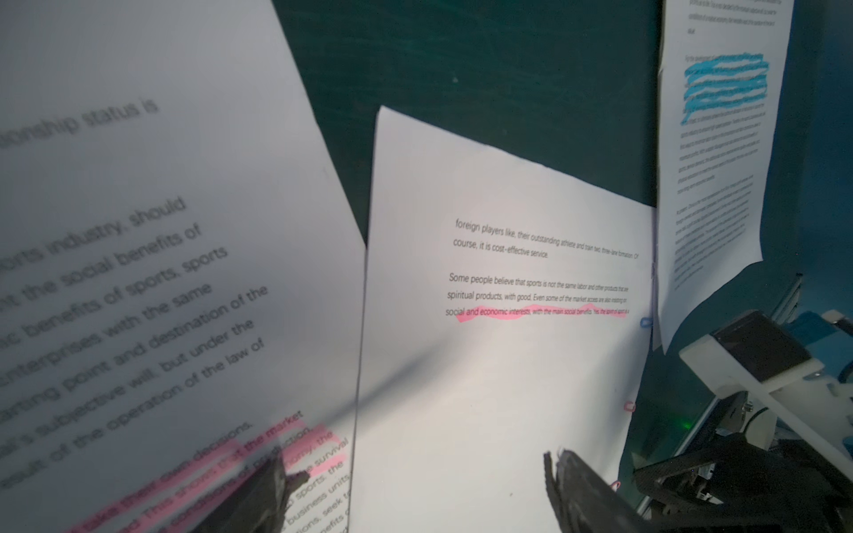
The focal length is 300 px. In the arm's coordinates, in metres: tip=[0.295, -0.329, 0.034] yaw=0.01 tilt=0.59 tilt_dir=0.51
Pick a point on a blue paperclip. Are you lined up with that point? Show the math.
Blue paperclip: pixel (647, 323)
Where the gripper would land: (393, 424)
Offset right in the image ≈ 0.189 m
Offset up in the image ≈ 0.007 m
Image right, in the arm's axes = (cos(yaw), sin(yaw)) = (cos(0.01), sin(0.01)) = (1.000, 0.010)
Image up, in the arm's axes = (-sin(yaw), cos(yaw)) = (-0.010, 1.000)
Move = offset right × image right + offset up × image up = 0.189 × (1.000, 0.010) + 0.007 × (-0.010, 1.000) = (0.189, 0.009) m
Target = tip + move = (0.295, -0.329) + (0.189, 0.009) = (0.484, -0.320) m
Distance to move = √(0.189² + 0.009²) = 0.189 m
Lined up (within 0.02 m)? 0.189 ≥ 0.02, so no
